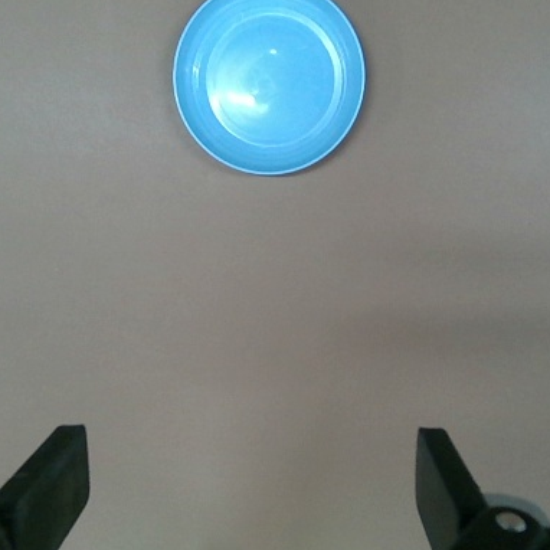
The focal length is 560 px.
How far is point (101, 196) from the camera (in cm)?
62.6
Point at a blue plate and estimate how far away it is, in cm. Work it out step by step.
Pixel: (268, 65)
Opposite edges: (200, 7), (338, 145)
Apparent size = √((338 − 200)² + (145 − 7)²) = 195 px
Real size ≈ 20.0 cm
Distance = focal length × real size / apparent size = 560 × 20.0 / 195 = 57.4 cm
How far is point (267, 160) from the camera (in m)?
0.600
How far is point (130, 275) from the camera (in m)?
0.638
